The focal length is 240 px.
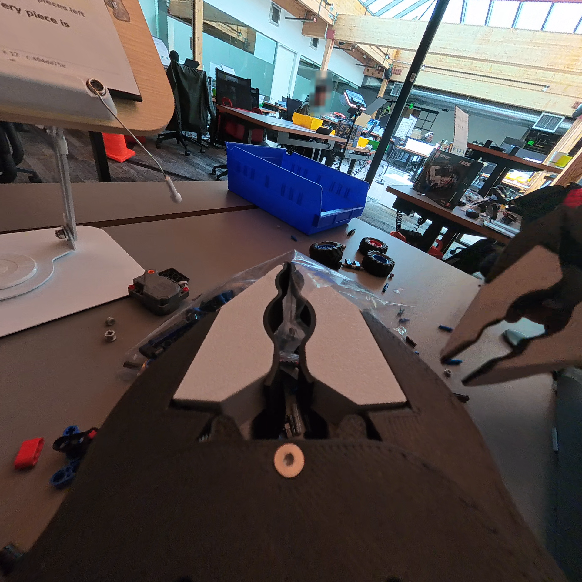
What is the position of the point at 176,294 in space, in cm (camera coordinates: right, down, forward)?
(-11.9, 0.3, 25.4)

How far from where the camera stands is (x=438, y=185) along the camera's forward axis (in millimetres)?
1546

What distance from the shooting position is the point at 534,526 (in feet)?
0.607

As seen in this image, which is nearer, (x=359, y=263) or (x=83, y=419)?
(x=83, y=419)

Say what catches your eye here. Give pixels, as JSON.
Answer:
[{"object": "clear parts bag", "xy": [330, 280]}]

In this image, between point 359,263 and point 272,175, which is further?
point 272,175

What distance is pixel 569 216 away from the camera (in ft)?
0.536

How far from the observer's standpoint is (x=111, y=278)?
27.4cm

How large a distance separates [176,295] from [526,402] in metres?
0.415

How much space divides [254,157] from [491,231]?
1358mm

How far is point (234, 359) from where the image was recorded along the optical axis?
75 millimetres

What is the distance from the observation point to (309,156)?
117.89 inches

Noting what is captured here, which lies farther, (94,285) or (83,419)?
(94,285)

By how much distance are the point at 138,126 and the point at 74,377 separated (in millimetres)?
216

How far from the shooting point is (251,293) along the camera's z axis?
0.105 metres

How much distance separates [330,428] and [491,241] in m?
1.705

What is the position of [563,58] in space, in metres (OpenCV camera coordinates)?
(5.397, -4.588, 4.828)

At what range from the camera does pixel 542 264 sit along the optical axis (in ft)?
0.536
